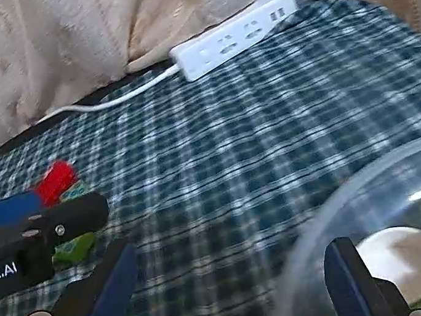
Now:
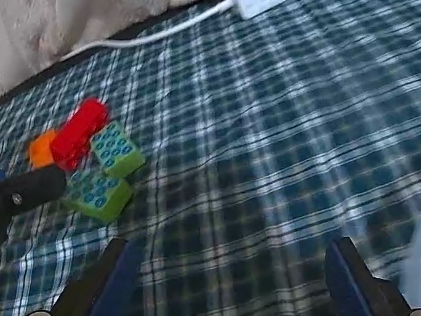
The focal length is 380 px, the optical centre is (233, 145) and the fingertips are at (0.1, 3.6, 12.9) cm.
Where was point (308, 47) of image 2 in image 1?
[239, 105]
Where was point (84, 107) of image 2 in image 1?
[56, 167]
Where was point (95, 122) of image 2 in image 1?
[64, 182]
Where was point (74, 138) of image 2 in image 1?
[49, 195]
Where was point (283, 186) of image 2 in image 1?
[207, 227]
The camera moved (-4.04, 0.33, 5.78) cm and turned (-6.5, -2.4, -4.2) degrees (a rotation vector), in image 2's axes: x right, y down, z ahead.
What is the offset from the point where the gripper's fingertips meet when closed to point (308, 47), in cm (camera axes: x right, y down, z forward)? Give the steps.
In image 1: (239, 105)
Lens distortion: too large to triangulate
Depth ≈ 32.7 cm
Right of the camera ≈ 6.7 cm
Down from the camera ≈ -8.8 cm
Offset = (right, down, depth) - fingertips = (6.7, -8.8, 32.7) - (0.1, 3.6, 12.9) = (6.6, -12.4, 19.8) cm
If I closed now, would that point be between the fingertips? no
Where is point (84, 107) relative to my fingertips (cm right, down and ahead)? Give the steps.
In image 1: (56, 167)
Lens distortion: too large to triangulate
Depth ≈ 32.1 cm
Right of the camera ≈ -13.4 cm
Down from the camera ≈ -3.4 cm
Offset = (right, down, depth) - fingertips = (-13.4, -3.4, 32.1) - (0.1, 3.6, 12.9) = (-13.5, -7.0, 19.2) cm
If I closed now, would that point be between the fingertips? no
